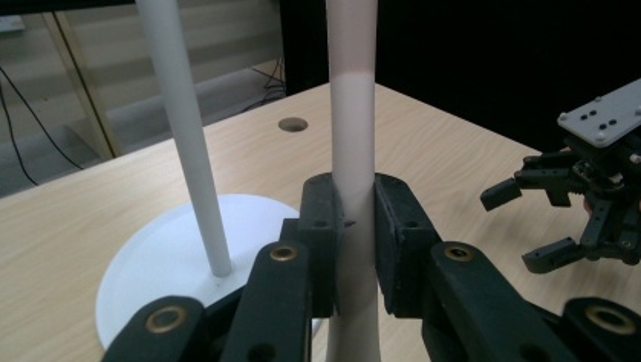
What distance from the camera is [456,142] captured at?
533 mm

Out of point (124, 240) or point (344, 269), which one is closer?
point (344, 269)

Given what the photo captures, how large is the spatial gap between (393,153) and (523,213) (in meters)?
0.186

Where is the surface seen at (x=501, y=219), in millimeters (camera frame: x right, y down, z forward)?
(218, 46, 399)

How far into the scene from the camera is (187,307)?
0.189ft

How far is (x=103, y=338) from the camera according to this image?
255mm

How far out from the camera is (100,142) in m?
1.368

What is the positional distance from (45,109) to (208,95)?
93.6 centimetres

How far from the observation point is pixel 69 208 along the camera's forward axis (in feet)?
1.218

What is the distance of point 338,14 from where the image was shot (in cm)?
8.8

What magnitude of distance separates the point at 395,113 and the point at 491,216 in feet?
0.867

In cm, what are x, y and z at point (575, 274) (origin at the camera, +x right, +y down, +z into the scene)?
(26.5, 9.7, 34.2)

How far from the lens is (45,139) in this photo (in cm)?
142.5

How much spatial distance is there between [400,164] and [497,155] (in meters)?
0.167

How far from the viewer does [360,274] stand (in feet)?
0.299

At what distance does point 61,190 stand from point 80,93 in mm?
1053

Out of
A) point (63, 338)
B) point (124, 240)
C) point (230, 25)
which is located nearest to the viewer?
point (63, 338)

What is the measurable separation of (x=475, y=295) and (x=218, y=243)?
23.8cm

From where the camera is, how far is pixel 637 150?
250 millimetres

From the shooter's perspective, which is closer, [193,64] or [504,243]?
[504,243]

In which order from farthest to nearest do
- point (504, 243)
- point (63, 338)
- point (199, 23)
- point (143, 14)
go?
point (199, 23), point (504, 243), point (63, 338), point (143, 14)

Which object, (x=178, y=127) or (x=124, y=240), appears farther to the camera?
(x=124, y=240)

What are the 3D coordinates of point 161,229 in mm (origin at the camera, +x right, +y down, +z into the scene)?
(-165, 51, 342)
